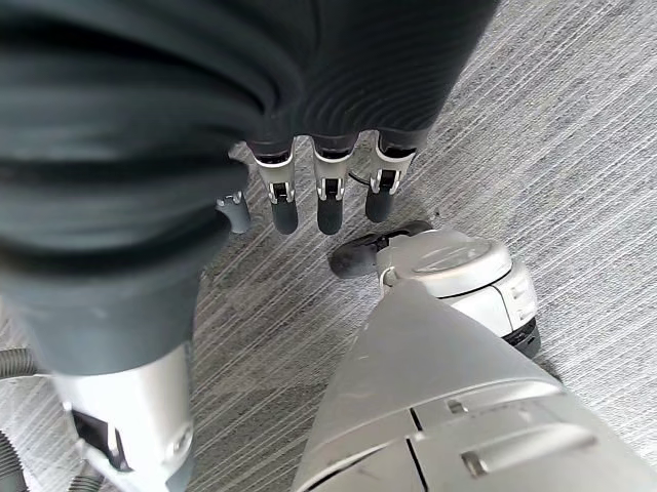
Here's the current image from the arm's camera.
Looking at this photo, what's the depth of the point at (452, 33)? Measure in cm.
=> 6.6cm
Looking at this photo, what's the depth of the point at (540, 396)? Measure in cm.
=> 11.2cm
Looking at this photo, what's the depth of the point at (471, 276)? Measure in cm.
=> 22.4cm
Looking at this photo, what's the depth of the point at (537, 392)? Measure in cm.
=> 11.4cm
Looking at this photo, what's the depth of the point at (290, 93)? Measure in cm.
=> 6.6cm
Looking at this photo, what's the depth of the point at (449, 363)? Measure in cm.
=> 13.6cm
